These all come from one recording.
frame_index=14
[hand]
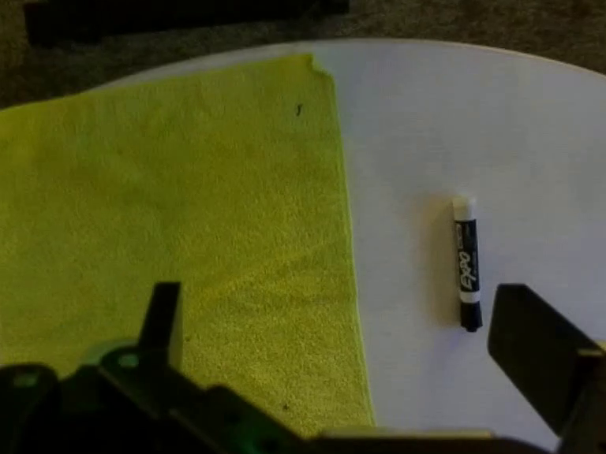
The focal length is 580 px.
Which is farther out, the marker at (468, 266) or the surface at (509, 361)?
In terms of distance to the camera, between the marker at (468, 266) and the surface at (509, 361) the larger belongs to the marker at (468, 266).

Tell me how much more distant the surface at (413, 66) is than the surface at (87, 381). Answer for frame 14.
The difference in camera distance, the surface at (413, 66) minus the surface at (87, 381), is 38.1 centimeters.

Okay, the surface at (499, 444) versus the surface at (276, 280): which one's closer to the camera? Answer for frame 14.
Measured from the camera, the closer of the surface at (499, 444) and the surface at (276, 280) is the surface at (499, 444).

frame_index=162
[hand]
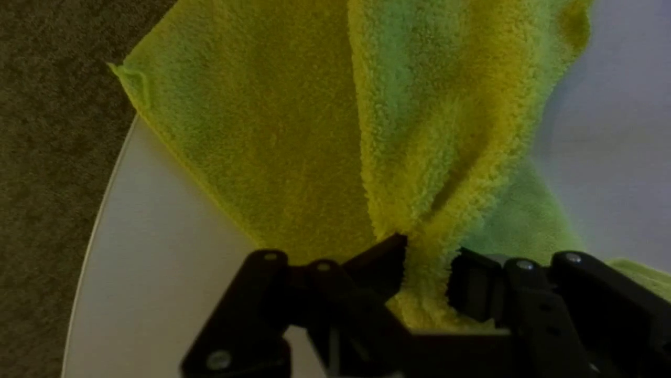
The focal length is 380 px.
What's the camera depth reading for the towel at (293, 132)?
Relative to the camera, the towel at (293, 132) sits at a depth of 19.1 centimeters.

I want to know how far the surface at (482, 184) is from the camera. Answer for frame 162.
The picture puts the surface at (482, 184) at a depth of 15.2 centimeters.

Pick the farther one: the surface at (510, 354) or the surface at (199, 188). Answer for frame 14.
Ranking the surface at (510, 354) and the surface at (199, 188) by depth, the farther comes out as the surface at (199, 188).

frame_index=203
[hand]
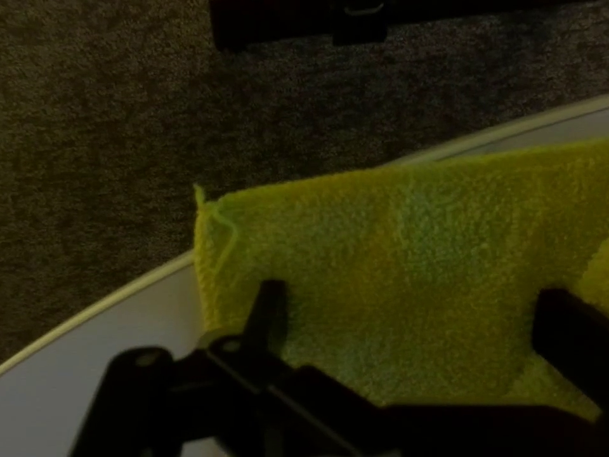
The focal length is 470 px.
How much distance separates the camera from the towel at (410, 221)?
The towel at (410, 221) appears at a camera distance of 14.1 centimeters.

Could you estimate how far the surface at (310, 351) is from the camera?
The camera is separated from the surface at (310, 351) by 15.5 centimeters.

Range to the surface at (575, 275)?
The distance between the camera and the surface at (575, 275) comes out to 14.3 centimeters.

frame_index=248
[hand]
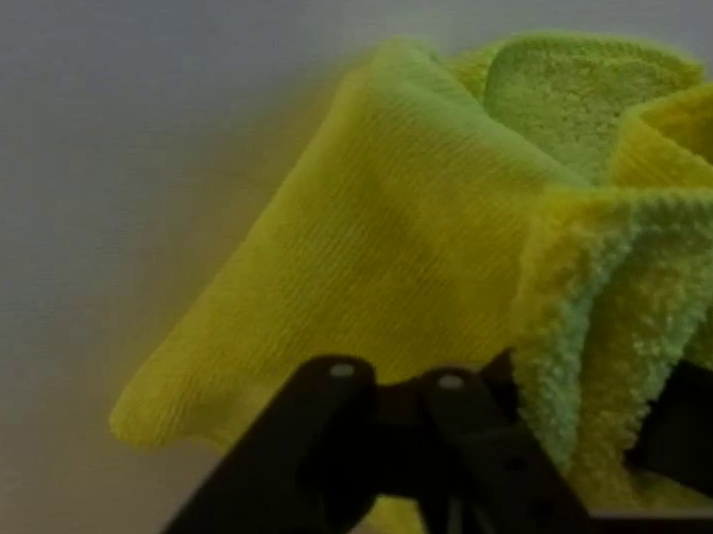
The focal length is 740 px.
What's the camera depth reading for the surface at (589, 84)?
The camera sees the surface at (589, 84) at a depth of 19.8 centimeters.

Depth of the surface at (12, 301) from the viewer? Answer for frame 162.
From the lens, the surface at (12, 301) is about 106.0 centimeters away.

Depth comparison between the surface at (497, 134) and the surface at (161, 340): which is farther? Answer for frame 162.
Between the surface at (497, 134) and the surface at (161, 340), the more distant from the lens is the surface at (161, 340).

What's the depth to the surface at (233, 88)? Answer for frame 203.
The surface at (233, 88) has a depth from the camera of 86.9 centimeters.

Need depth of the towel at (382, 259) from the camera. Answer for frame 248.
The range from the camera to the towel at (382, 259) is 17.8 centimeters.

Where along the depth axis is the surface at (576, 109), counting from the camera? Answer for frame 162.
The z-distance from the camera to the surface at (576, 109) is 19.3 centimeters.

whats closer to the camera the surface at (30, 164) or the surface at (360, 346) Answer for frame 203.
Of the two, the surface at (30, 164) and the surface at (360, 346), the one nearest the camera is the surface at (360, 346).

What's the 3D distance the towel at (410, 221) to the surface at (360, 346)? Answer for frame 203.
The estimated distance from the surface at (360, 346) to the towel at (410, 221) is 4.5 centimeters.

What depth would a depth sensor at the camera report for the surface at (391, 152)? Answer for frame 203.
The z-distance from the camera to the surface at (391, 152) is 86.9 centimeters.

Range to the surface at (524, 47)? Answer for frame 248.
The surface at (524, 47) sits 19.1 centimeters from the camera.

